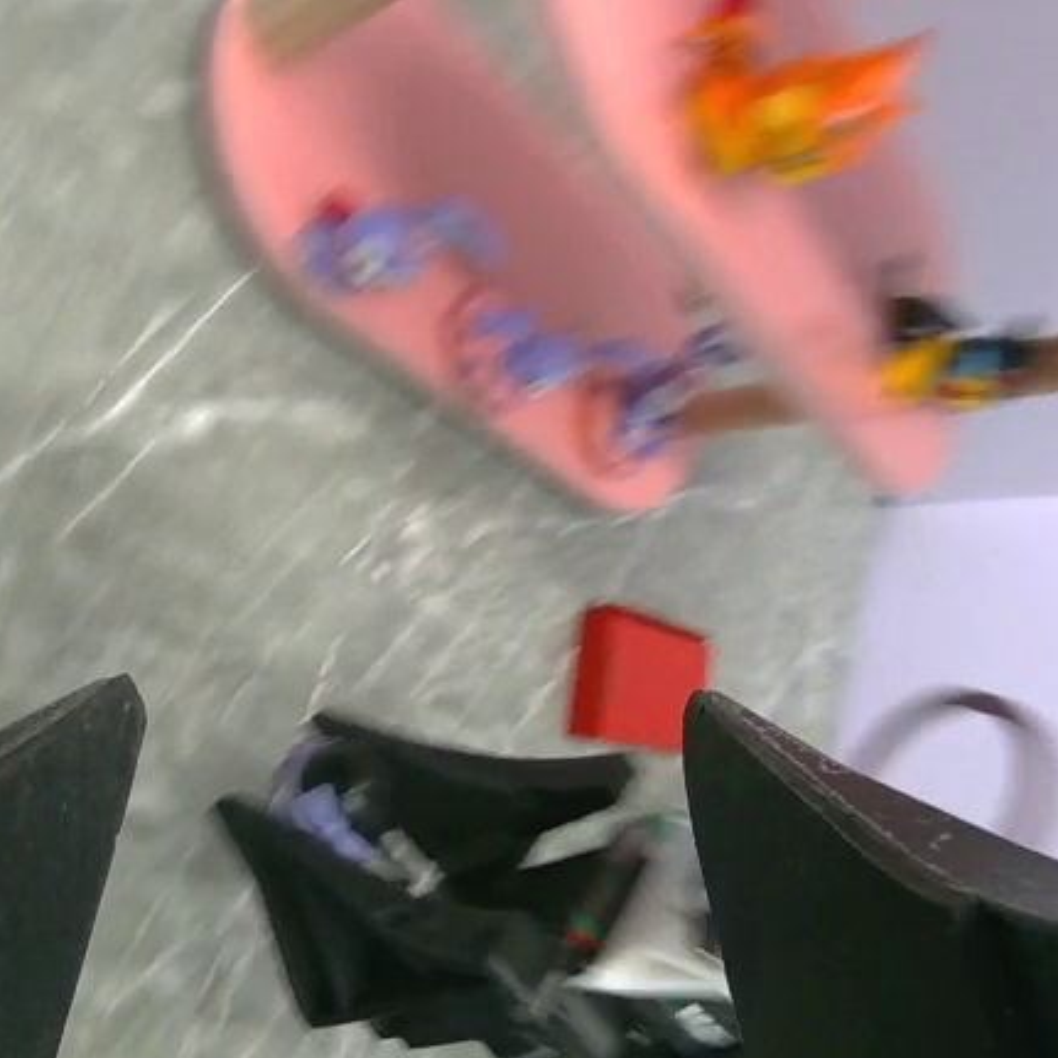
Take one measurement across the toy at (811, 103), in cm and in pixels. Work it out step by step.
Real size ≈ 6.4 cm
Opposite edges: (697, 78), (896, 122)
Size in pixels = √((896 - 697)² + (122 - 78)²) = 204 px
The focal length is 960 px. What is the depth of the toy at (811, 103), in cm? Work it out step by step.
Depth = focal length · real size / size in pixels = 960 · 6.4 / 204 = 30.1 cm
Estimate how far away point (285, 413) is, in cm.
44.1
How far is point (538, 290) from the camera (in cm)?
53.3
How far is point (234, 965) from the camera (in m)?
0.418
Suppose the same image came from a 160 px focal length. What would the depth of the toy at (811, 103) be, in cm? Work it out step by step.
Depth = focal length · real size / size in pixels = 160 · 6.4 / 204 = 5.0 cm
